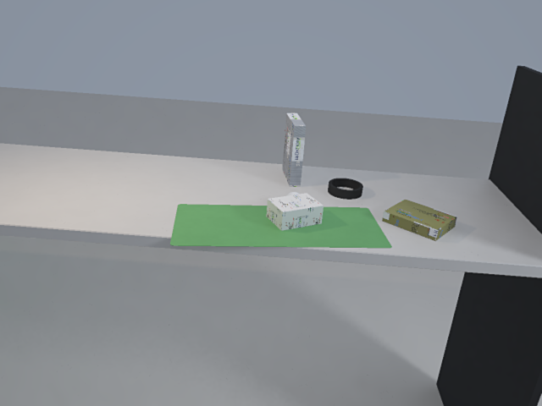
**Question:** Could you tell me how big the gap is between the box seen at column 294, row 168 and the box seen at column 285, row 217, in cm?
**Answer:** 15.2

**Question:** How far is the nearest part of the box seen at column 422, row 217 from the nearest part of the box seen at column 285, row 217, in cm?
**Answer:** 15.2

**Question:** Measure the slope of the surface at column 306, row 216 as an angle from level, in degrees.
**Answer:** 90

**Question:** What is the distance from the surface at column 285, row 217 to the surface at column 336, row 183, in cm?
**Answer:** 31.3

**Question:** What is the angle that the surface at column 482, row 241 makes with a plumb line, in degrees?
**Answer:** 90

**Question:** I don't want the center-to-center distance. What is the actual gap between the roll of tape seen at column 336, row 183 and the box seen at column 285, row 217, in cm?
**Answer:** 12.9

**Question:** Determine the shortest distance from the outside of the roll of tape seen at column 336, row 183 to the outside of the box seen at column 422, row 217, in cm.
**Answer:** 11.4

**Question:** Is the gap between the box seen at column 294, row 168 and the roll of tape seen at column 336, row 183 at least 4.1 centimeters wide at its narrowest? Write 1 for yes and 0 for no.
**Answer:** 1

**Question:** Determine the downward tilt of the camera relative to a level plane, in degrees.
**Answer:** 24

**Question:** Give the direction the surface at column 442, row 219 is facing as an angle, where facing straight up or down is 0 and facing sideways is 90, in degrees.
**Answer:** 0

